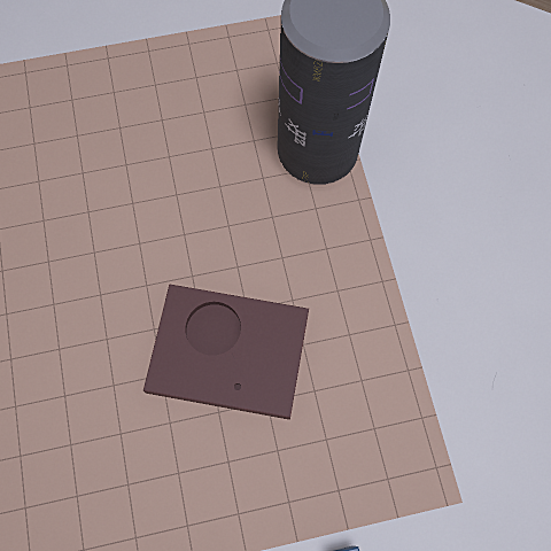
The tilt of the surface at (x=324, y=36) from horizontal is 0 degrees.
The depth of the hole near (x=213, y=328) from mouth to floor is 0.6 centimetres.
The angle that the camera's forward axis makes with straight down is 20 degrees.
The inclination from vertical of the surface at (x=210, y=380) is 90 degrees.
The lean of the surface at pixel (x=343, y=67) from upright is 1 degree.
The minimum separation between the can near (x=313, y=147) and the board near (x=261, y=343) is 8.3 centimetres.
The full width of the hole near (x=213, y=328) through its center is 3.3 centimetres.
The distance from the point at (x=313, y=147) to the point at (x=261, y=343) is 11.8 centimetres.
